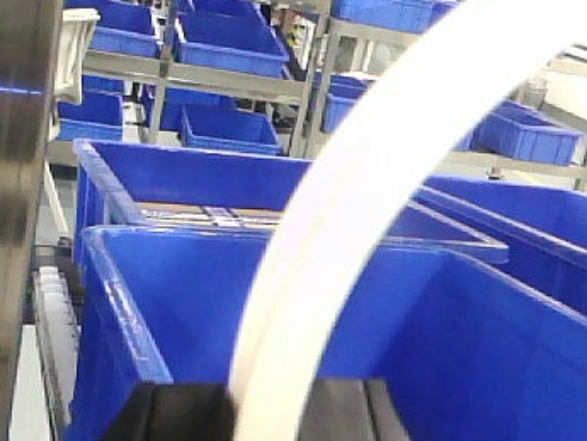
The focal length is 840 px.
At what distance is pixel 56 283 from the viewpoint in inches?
36.25

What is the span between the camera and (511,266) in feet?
2.954

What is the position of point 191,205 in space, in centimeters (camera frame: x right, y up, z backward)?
(-13.1, 1.9, -107.0)

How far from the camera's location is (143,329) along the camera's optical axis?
1.113ft

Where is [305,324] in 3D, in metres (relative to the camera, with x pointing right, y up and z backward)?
(0.001, -0.013, -0.102)

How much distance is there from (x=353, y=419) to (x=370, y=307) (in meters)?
0.613

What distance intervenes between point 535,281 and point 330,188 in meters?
0.808

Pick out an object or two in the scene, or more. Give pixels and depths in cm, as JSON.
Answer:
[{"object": "white curved strip", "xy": [398, 116], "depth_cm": 9.7}, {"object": "large blue bin", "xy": [518, 389], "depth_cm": 61.5}]

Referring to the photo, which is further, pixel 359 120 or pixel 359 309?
pixel 359 309

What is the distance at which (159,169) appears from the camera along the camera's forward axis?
1067 millimetres

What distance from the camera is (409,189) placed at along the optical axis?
0.098m

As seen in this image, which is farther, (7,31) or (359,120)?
(7,31)

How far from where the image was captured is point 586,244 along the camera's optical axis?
124.0cm

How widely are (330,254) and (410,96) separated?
2.1 cm

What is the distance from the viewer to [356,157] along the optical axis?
0.099m

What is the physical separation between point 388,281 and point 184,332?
0.179 m

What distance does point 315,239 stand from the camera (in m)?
0.100

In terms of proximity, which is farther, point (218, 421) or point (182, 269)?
point (182, 269)
